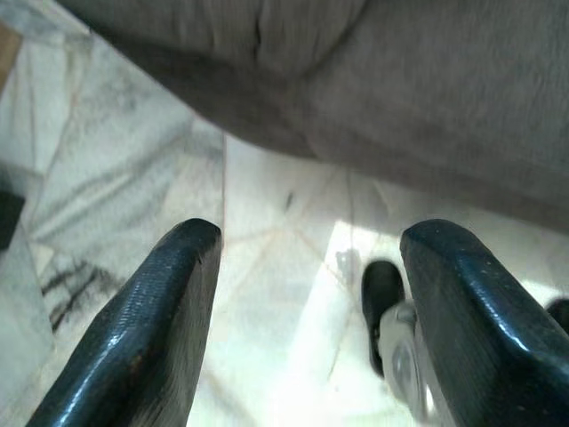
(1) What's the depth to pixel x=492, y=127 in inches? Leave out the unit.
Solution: 8.8
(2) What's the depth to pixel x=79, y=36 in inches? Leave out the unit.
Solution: 32.6
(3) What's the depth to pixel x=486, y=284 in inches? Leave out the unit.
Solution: 2.6
